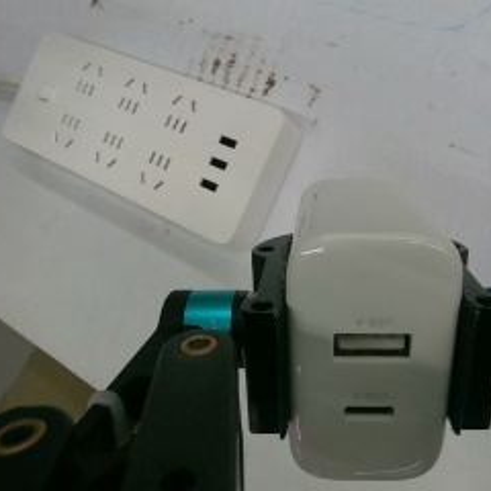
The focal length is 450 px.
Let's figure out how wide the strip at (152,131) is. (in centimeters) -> Close to 8.9cm.
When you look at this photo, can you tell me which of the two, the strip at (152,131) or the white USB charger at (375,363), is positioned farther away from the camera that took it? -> It would be the strip.
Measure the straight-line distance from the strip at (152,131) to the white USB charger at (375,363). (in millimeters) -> roughly 248mm
